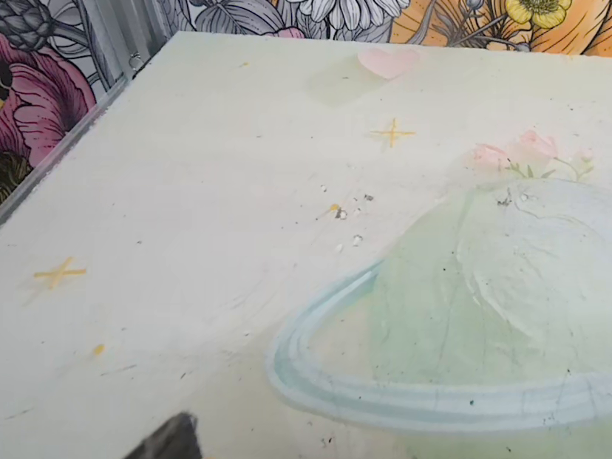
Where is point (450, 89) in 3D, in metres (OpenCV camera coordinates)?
(0.111, -0.102, 0.366)

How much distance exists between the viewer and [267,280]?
0.891ft

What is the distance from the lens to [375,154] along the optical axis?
326mm

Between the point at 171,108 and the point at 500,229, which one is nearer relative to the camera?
the point at 500,229

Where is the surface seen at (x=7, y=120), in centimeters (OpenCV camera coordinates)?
(-19.3, -7.3, 40.5)

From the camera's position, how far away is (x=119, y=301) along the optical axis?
10.96 inches

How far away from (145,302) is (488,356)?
165 mm

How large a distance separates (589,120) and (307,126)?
0.204 metres

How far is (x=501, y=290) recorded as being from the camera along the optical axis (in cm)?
24.2

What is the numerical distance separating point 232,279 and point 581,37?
1.155ft

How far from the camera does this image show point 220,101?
1.271 feet

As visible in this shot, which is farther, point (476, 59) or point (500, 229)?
point (476, 59)

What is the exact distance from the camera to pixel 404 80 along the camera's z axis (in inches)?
14.92

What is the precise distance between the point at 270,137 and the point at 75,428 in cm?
18.3

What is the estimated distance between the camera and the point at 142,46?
49.1cm

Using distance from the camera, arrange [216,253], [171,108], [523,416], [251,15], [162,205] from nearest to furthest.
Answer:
[523,416] → [216,253] → [162,205] → [171,108] → [251,15]

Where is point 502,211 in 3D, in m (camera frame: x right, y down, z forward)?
(0.115, -0.009, 0.276)

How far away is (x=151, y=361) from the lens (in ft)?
0.828

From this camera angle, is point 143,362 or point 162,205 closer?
point 143,362

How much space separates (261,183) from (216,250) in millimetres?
52

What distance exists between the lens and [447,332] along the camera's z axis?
233 millimetres

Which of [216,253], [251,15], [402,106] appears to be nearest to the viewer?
[216,253]

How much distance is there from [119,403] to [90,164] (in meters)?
0.162
